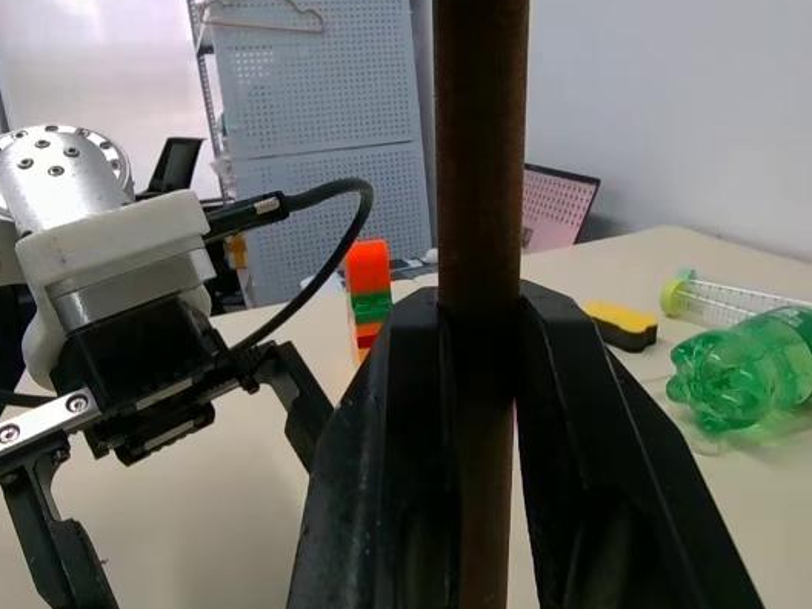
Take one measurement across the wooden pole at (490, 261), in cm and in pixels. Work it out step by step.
Actual span ≈ 1.1 cm
Edges: (440, 261), (519, 261)
Span in the image = 519 - 440 = 79 px
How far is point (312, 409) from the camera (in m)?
0.203
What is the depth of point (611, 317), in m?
0.494
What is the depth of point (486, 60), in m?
0.078
